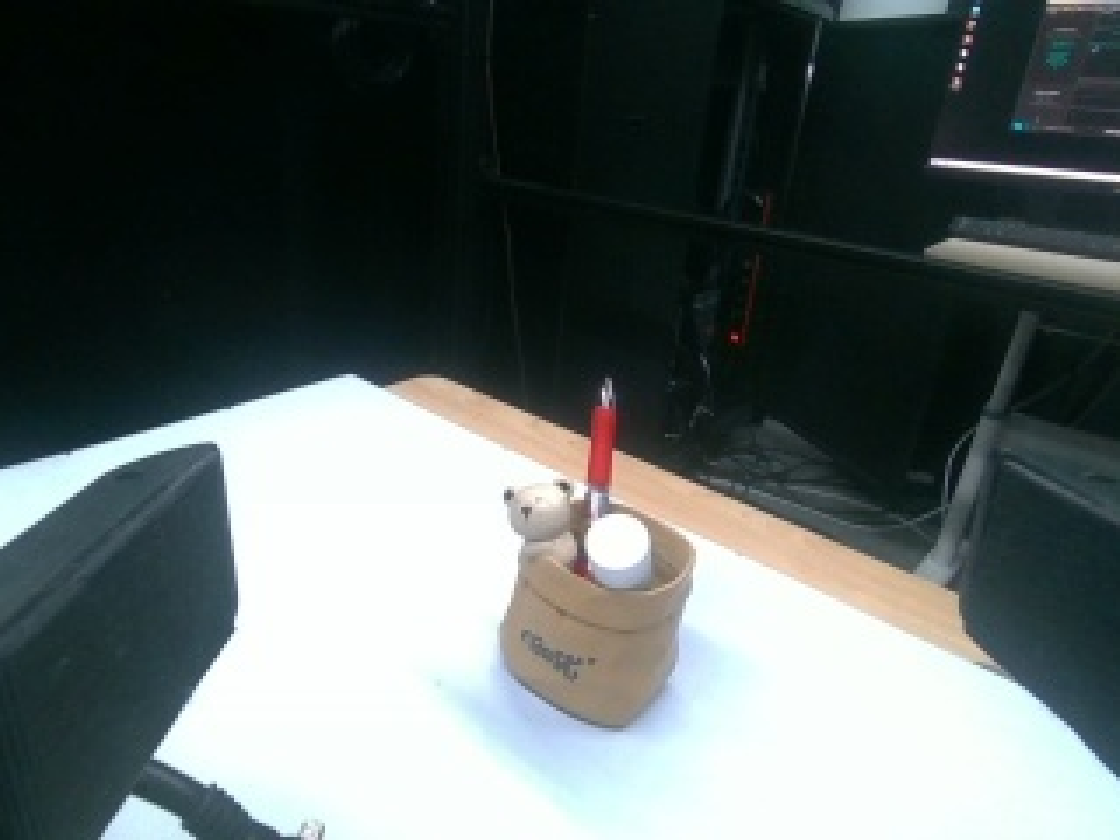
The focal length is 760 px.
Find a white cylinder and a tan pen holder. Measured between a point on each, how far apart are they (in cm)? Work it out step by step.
White cylinder: pixel (617, 544), depth: about 30.3 cm
Tan pen holder: pixel (589, 645), depth: about 32.4 cm
Gap in the image plane: about 4.8 cm
Depth gap = 32.4 - 30.3 = 2.1 cm
Straight-line distance = sqrt(gap in the image plane^2 + depth gap^2) = sqrt(4.8^2 + 2.1^2) = 5.2 cm
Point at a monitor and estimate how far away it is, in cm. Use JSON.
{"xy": [1100, 89], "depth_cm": 128.1}
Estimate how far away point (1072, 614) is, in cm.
6.9
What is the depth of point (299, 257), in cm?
139.4
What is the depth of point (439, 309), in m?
1.625
